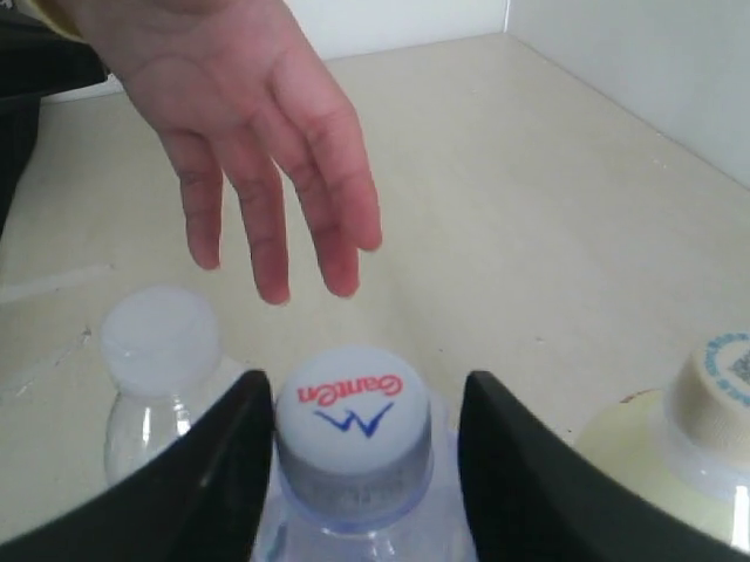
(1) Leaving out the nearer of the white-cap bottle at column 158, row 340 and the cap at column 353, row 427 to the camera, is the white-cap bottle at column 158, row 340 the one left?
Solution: Yes.
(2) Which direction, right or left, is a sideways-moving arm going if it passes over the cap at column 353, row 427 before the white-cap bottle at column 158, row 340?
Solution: Left.
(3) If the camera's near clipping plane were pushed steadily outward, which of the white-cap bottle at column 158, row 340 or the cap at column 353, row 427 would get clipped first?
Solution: The cap.
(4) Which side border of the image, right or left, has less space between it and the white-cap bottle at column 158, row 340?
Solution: Left.
